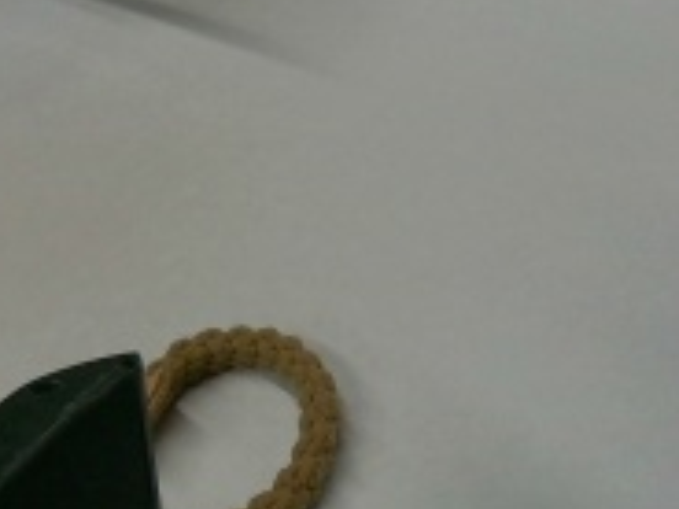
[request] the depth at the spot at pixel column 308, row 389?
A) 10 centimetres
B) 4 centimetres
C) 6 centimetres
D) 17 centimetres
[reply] D
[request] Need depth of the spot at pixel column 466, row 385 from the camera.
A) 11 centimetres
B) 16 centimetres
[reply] B
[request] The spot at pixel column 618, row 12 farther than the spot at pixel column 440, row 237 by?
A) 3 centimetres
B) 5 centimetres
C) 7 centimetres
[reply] B
